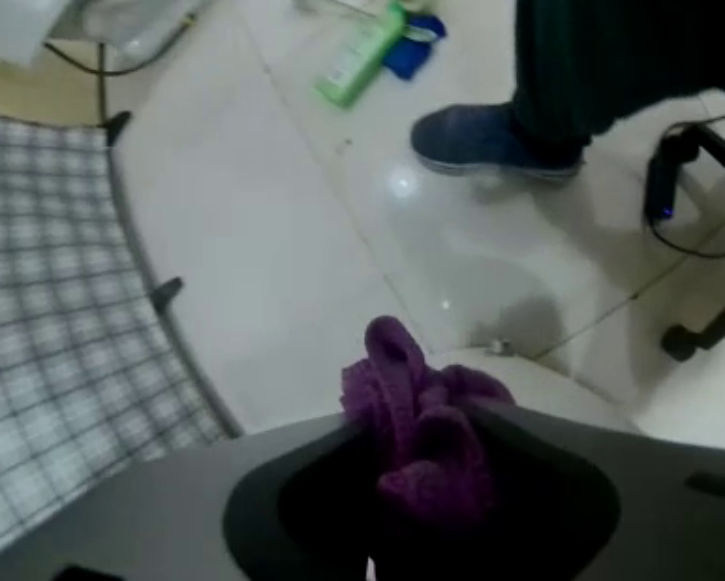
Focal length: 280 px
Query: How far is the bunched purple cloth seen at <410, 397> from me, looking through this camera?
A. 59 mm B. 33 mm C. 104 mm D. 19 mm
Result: C
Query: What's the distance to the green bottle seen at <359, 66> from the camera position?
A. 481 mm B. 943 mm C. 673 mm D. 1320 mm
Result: A
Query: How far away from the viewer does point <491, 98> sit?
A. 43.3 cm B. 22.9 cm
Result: A
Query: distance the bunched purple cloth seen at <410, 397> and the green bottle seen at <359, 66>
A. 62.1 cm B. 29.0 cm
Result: A
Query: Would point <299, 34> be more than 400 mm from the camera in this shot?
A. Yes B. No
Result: A
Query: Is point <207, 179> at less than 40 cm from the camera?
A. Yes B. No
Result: B
